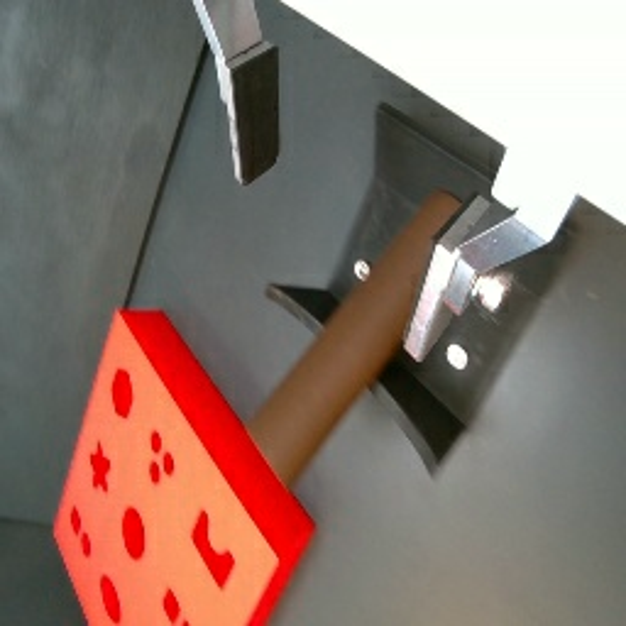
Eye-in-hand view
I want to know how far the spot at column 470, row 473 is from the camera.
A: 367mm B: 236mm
B
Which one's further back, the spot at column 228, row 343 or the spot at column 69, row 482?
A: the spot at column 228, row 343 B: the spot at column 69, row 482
B
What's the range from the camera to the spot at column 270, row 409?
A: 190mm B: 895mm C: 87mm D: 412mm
A
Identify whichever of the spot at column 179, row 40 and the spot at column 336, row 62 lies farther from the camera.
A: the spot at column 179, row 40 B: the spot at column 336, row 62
A
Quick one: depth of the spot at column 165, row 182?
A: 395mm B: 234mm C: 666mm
A
